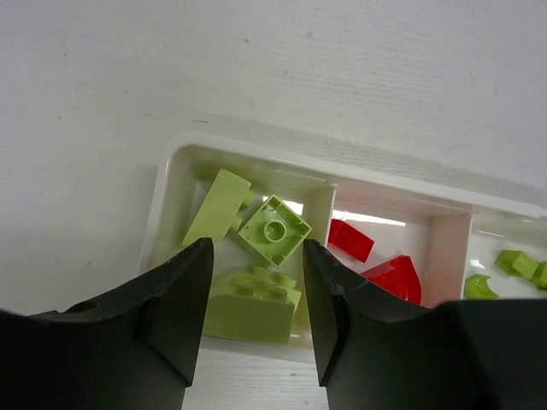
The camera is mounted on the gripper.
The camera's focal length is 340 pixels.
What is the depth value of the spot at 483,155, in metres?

Roughly 0.247 metres

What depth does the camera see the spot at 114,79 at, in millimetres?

Roughly 215 millimetres

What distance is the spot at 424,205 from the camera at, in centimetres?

Roughly 19.1 centimetres

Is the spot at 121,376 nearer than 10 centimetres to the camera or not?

Yes

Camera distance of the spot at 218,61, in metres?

Roughly 0.225 metres

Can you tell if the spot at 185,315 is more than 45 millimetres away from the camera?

Yes

